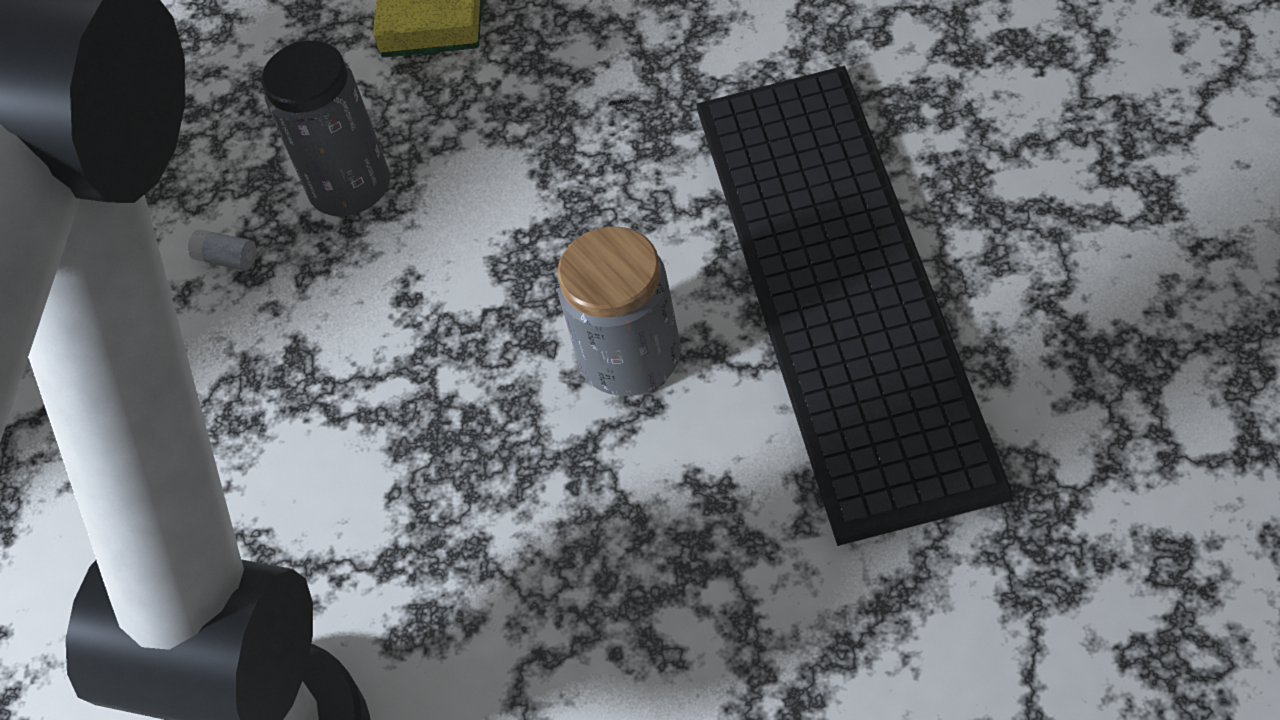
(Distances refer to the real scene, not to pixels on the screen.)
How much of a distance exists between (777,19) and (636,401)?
40.7 cm

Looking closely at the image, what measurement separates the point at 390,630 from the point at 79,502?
13.57 inches

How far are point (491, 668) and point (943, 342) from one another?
41.5 cm

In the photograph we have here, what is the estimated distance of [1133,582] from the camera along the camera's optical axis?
1.282 metres

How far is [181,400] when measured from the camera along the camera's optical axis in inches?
39.86

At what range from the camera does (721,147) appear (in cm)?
153.1

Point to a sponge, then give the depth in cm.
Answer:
(426, 26), 163.0 cm

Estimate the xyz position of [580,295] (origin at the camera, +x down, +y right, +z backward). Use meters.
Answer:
(-0.046, -0.043, -1.334)

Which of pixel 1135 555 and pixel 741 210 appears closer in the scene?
pixel 1135 555

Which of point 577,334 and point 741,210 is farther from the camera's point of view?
point 741,210

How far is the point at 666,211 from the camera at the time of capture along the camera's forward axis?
151.9 centimetres

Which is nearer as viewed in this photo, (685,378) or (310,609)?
(310,609)

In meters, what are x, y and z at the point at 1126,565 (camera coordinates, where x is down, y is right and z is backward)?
(0.143, 0.339, -1.290)

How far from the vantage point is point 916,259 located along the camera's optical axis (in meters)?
1.442

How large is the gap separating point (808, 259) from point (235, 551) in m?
0.546

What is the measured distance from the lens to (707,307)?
146.0cm

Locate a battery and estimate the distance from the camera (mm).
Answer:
(222, 249), 1528 mm

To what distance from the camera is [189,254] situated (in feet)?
5.055

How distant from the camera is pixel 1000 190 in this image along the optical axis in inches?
58.50
